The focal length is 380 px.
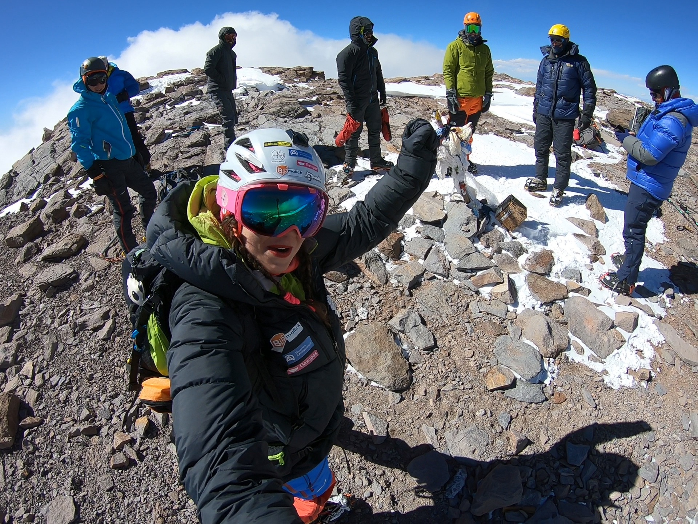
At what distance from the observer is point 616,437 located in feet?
13.9

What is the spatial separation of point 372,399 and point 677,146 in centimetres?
497

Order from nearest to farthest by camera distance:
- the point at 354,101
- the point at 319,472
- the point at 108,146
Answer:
the point at 319,472, the point at 108,146, the point at 354,101

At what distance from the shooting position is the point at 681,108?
15.8 feet

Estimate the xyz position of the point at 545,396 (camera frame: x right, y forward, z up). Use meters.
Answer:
(2.34, 4.57, -1.59)

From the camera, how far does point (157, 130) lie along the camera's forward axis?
35.6 ft

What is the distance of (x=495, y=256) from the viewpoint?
6.03 m

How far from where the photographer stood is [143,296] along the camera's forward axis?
76.7 inches

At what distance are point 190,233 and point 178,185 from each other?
396 mm

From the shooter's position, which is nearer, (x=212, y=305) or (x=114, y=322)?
(x=212, y=305)

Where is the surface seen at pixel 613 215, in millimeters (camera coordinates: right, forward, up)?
(4823, 7012, 853)

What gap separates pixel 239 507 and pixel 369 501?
2.76 meters

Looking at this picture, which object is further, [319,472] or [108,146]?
[108,146]

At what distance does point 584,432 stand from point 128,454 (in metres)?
4.90

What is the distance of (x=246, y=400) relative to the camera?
60.8 inches

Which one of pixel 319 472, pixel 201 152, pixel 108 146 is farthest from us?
pixel 201 152

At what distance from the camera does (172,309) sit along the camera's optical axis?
1761mm

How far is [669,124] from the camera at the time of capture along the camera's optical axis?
15.8ft

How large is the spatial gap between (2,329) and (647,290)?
9371 millimetres

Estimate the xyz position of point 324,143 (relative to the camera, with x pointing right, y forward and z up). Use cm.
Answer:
(-58, 915, 281)

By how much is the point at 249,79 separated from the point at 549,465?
15.9 metres

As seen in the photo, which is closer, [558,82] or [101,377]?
[101,377]

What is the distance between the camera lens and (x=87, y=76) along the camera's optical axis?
5.49 meters
